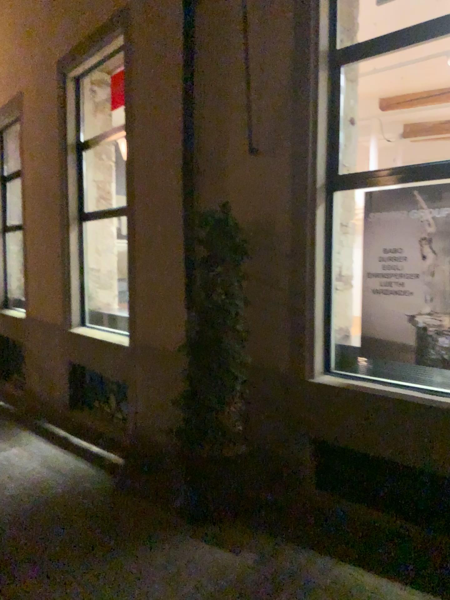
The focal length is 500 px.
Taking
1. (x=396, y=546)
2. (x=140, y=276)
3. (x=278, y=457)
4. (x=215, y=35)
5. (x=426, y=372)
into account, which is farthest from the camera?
(x=140, y=276)

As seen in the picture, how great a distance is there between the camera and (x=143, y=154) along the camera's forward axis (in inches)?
183

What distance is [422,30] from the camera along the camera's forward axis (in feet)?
10.0

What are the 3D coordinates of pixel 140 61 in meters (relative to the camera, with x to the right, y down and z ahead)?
(-0.76, -2.13, 4.61)

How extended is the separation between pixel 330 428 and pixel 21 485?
100 inches

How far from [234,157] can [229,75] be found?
63 centimetres

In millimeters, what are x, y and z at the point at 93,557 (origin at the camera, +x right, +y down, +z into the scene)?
(-779, 1581, 3012)

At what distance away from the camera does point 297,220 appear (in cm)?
349

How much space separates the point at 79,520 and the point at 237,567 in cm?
125

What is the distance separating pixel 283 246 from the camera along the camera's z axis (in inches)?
142

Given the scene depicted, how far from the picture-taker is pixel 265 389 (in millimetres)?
3713

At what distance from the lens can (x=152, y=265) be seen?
459cm

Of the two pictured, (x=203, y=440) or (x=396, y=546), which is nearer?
(x=396, y=546)

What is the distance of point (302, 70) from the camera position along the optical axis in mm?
3434

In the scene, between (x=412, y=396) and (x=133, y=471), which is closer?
(x=412, y=396)

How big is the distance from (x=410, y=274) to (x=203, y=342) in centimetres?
141

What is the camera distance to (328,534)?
3129 mm

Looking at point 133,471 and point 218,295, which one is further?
point 133,471

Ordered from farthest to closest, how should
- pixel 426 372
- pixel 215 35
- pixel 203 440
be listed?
pixel 215 35
pixel 203 440
pixel 426 372

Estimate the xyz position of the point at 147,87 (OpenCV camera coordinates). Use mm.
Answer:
(-689, -1865, 4547)

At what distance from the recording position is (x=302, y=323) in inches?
139

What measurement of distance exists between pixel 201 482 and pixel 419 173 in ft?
8.07

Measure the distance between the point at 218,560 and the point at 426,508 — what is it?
1336mm
